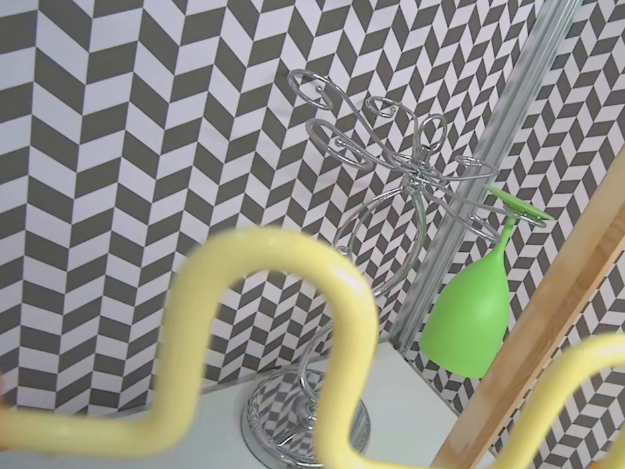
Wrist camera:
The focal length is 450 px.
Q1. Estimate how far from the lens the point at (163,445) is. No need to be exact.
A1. The depth is 9 cm.

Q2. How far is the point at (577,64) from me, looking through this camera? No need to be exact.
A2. That's 49 cm.

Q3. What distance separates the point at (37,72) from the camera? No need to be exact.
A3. 34 cm, roughly.

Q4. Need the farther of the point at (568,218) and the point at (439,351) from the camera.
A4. the point at (568,218)

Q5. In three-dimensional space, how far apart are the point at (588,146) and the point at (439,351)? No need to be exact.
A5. The distance is about 31 cm.

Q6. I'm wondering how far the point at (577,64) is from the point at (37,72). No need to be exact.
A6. They're about 50 cm apart.

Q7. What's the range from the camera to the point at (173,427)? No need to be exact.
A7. Its depth is about 9 cm.

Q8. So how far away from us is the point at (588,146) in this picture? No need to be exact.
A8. It's 49 cm away.

